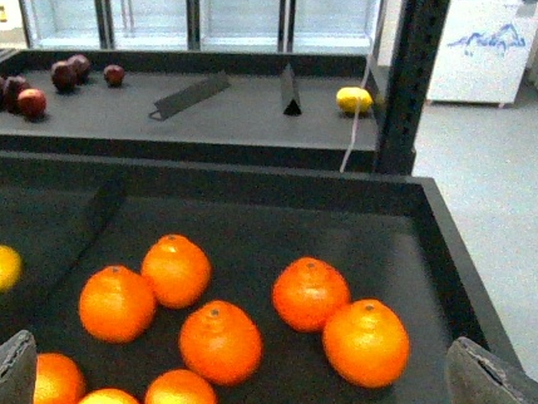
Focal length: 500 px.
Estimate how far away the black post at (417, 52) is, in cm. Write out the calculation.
True span: about 6.4 cm
Opposite edges: (397, 47), (434, 56)
Apparent span = sqrt((434 - 397)^2 + (56 - 47)^2) = 38 px
Distance from the camera = focal length * true span / apparent span = 500 * 6.4 / 38 = 84.2 cm
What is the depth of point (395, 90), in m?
0.869
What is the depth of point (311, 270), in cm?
63.0
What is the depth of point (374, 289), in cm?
73.3
